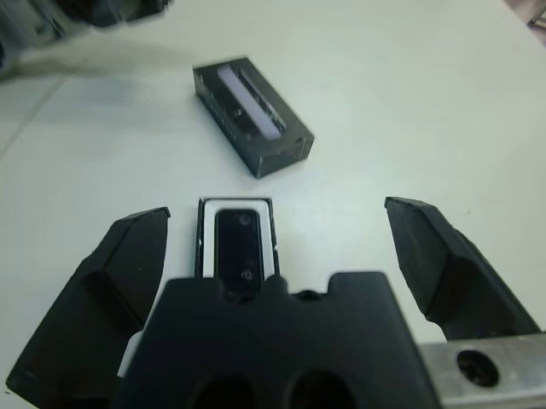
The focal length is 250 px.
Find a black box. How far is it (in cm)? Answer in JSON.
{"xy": [270, 138], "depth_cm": 20.4}
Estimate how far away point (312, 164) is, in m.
0.234
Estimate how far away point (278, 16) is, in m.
0.339
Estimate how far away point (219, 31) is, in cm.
30.0
